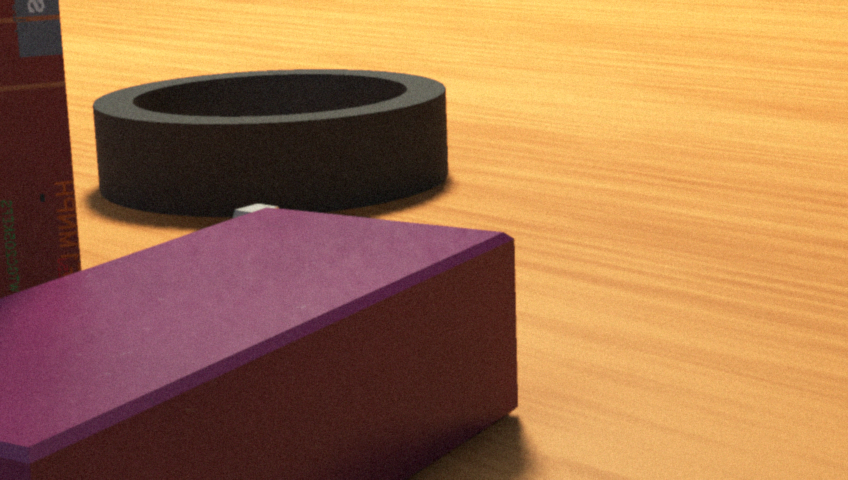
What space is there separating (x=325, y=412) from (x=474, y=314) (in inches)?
1.63

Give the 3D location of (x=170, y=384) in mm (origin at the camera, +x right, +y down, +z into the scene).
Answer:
(-30, 17, 202)

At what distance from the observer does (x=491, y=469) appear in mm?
256

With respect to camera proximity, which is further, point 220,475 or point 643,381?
point 643,381

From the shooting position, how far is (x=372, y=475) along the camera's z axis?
241 millimetres

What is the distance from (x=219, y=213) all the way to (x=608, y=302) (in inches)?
4.98

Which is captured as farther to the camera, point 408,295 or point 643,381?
point 643,381

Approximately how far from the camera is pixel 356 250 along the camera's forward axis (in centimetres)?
26.3

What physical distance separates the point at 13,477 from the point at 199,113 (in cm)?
32.5

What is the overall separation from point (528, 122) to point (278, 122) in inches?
5.76

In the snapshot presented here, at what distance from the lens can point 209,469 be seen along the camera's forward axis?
0.21 m

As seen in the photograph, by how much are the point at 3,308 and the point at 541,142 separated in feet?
0.98

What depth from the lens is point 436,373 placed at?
0.25 m

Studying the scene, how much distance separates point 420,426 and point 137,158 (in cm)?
20.5

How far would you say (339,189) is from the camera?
1.416ft

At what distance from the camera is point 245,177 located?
0.43 m

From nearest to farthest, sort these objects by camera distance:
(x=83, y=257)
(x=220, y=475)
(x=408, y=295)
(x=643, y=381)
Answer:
(x=220, y=475) → (x=408, y=295) → (x=643, y=381) → (x=83, y=257)

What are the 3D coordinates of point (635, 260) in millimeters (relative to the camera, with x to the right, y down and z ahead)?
(47, 5, 374)

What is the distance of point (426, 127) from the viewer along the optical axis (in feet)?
1.48

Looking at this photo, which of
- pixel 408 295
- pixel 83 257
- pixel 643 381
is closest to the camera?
pixel 408 295

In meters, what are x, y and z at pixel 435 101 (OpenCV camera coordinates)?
(0.003, -0.037, 0.454)

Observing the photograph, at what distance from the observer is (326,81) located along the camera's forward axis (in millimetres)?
505
